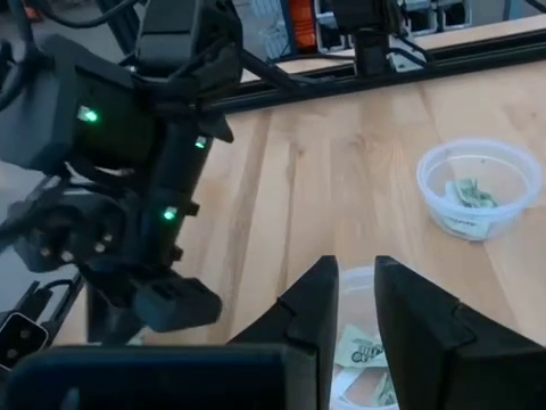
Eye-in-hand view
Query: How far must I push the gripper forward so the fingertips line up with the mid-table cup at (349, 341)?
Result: That'd be 0.139 m.
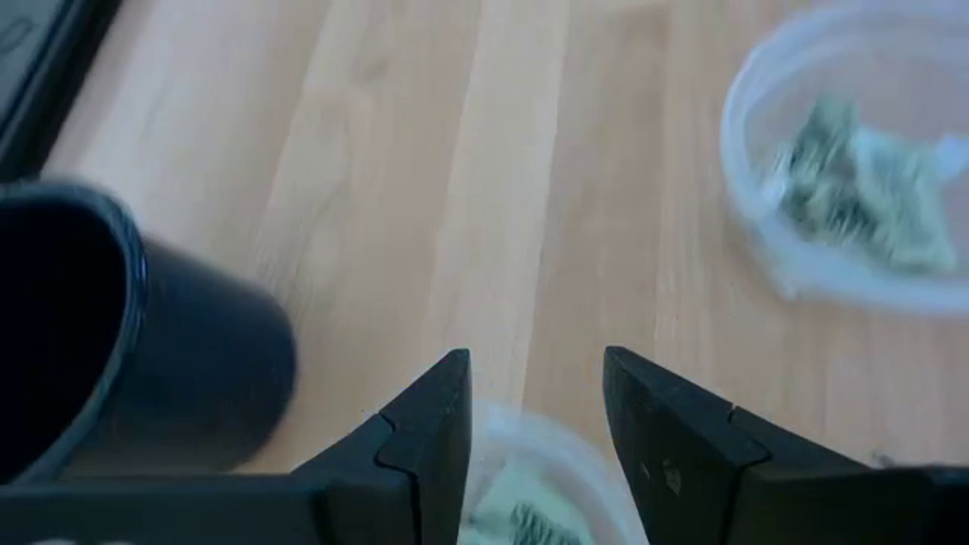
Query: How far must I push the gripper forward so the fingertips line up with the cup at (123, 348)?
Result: That'd be 0.018 m.
